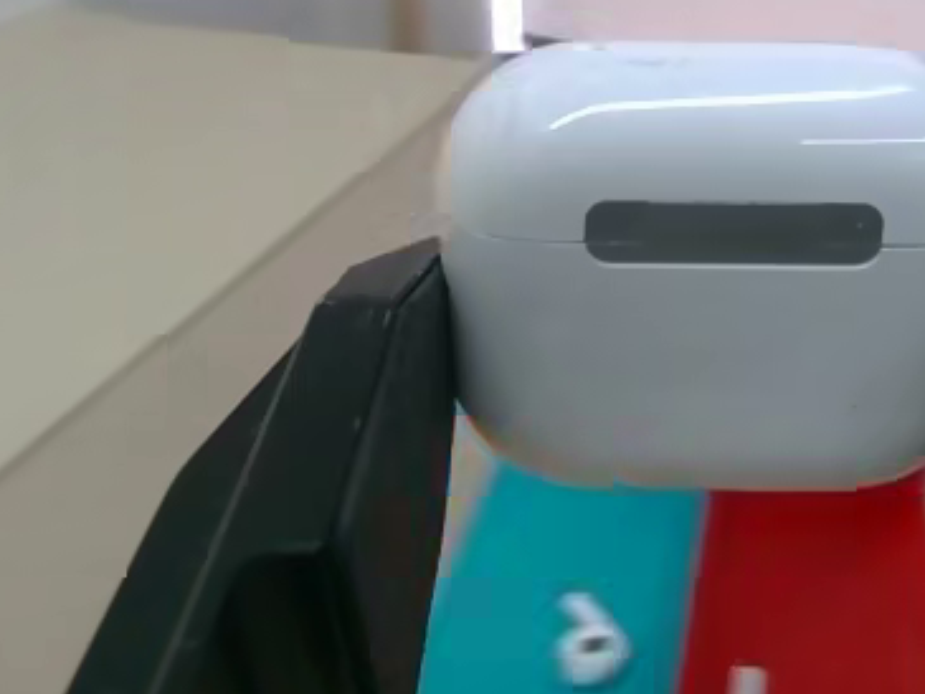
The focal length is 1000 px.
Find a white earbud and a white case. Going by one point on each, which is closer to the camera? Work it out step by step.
White earbud: pixel (594, 649), depth ≈ 27.4 cm
White case: pixel (723, 252), depth ≈ 8.5 cm
Comparison: 8.5 < 27.4
Closer: white case
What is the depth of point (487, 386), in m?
0.09
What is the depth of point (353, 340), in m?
0.08
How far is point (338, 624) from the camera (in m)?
0.06
